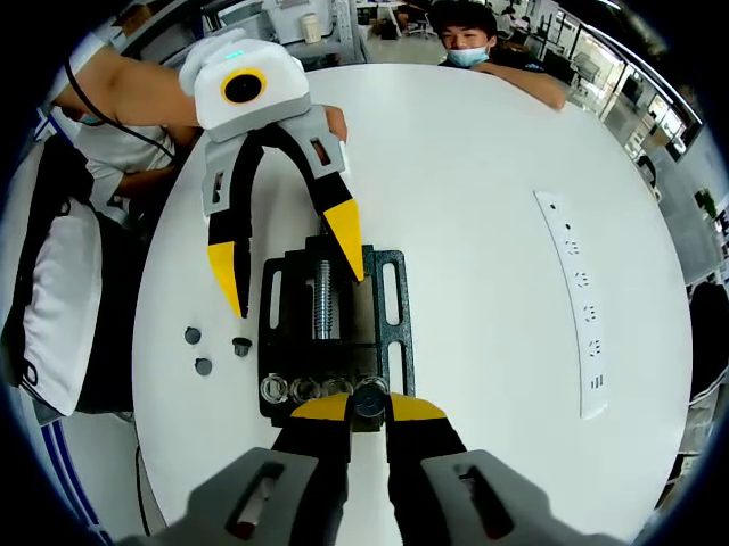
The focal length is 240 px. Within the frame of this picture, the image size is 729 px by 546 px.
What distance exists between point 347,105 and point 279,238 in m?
0.27

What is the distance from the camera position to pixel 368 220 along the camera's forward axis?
24.2 cm

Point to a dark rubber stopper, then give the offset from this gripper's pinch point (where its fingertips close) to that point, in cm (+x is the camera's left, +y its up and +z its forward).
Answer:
(368, 399), offset (0.4, -0.2, -0.7)

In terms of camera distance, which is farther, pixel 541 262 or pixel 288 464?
pixel 541 262

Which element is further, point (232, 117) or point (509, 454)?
point (509, 454)

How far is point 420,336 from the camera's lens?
0.20m

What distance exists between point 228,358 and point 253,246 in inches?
4.82

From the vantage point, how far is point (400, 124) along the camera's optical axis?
0.979 feet

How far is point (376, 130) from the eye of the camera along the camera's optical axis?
294 millimetres

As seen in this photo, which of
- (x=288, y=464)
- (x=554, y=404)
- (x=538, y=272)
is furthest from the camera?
(x=538, y=272)

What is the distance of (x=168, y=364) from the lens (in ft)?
0.65

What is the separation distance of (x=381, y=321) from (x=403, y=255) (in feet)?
0.21

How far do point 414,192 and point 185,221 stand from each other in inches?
12.43

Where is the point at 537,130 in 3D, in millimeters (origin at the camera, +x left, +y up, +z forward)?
(-317, 284, 302)

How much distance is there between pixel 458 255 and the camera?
224 mm

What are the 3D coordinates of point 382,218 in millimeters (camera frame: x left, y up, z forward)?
(-14, 64, 242)

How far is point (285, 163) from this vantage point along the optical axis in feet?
0.93

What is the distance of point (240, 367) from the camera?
19.7cm
